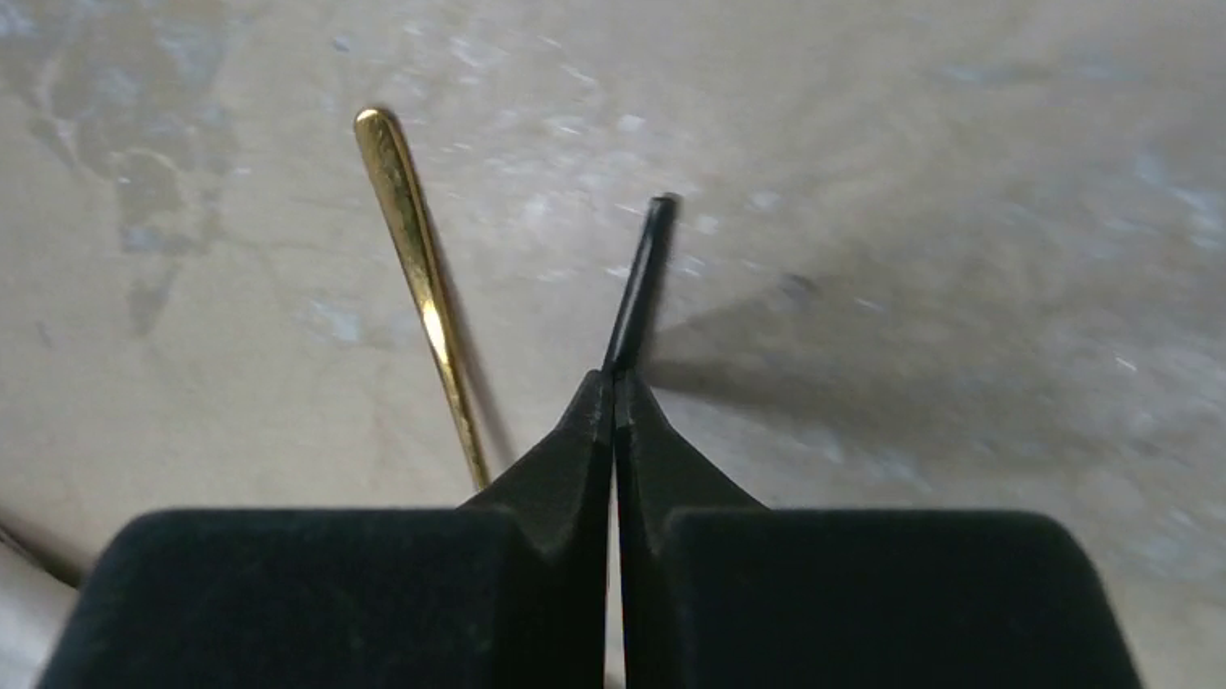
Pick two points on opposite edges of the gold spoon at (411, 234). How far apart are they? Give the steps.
Physical size ≈ 7.8 cm
Endpoints: (370, 109), (473, 417)
Size in pixels = √((473 - 370)² + (417 - 109)²) = 325 px
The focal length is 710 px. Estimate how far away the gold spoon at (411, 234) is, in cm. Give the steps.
Depth = focal length · physical size / size in pixels = 710 · 7.8 / 325 = 17.0 cm
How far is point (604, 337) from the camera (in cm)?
15.5
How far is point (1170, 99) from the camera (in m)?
0.10
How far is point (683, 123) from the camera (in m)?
0.13
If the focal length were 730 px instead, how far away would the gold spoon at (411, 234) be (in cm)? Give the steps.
Depth = focal length · physical size / size in pixels = 730 · 7.8 / 325 = 17.5 cm
